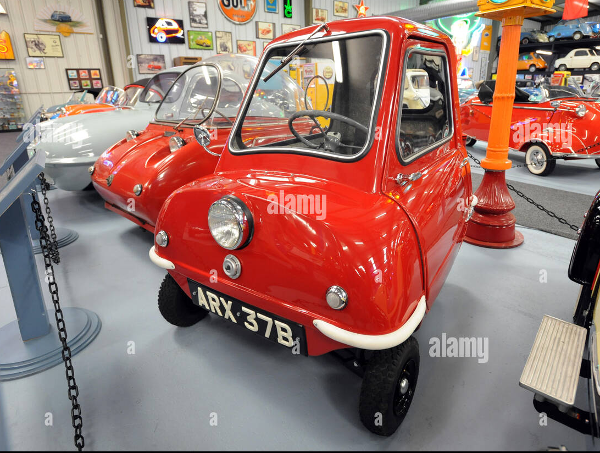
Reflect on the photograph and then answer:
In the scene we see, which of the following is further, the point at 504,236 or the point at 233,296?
the point at 504,236

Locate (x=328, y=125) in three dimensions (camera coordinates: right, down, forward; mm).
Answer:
(168, -604, 2263)

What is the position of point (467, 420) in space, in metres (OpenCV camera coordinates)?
(0.77, 0.89, 1.74)

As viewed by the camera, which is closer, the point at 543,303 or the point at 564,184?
the point at 543,303

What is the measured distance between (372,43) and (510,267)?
86.5 inches

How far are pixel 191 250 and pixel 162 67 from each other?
12140 mm

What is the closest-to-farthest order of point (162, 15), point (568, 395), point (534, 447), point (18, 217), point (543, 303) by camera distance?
point (568, 395), point (534, 447), point (18, 217), point (543, 303), point (162, 15)

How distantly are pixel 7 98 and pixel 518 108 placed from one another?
1321 centimetres

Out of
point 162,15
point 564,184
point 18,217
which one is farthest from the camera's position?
point 162,15

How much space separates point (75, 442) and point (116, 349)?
640 millimetres

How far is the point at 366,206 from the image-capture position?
1520mm

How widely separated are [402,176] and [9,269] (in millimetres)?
2066

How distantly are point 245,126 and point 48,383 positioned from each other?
1769 mm

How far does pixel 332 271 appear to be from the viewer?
1.39 m

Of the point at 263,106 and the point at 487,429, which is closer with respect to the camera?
the point at 487,429

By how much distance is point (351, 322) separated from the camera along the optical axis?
139 centimetres

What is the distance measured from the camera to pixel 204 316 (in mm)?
2469

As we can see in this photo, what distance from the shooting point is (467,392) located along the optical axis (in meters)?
1.90

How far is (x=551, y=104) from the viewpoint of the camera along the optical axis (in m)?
5.89

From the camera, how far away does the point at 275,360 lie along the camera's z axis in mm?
2105

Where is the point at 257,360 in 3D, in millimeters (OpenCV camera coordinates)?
(-236, 753, 2102)

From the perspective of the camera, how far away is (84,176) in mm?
4306

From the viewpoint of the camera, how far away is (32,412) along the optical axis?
177 centimetres
